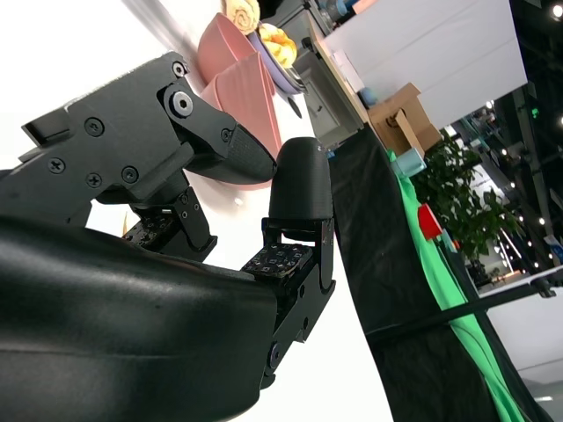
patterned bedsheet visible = N
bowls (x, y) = (251, 98)
